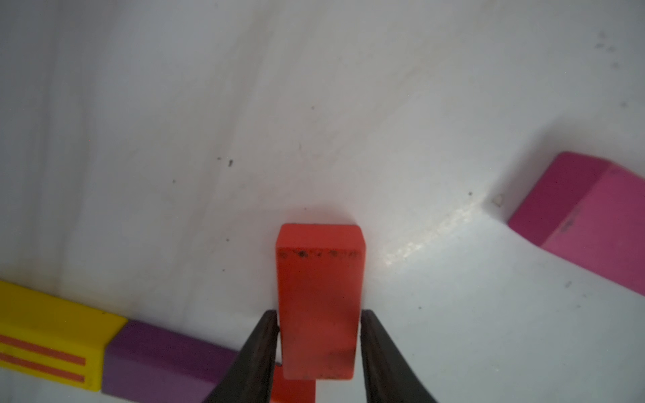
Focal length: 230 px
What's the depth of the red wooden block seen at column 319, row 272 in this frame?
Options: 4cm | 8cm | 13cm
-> 8cm
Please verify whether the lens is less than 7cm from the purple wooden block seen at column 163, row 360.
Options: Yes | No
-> No
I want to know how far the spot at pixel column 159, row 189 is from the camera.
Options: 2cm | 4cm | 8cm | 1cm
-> 8cm
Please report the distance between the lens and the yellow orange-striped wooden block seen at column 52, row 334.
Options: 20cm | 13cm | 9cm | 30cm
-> 9cm
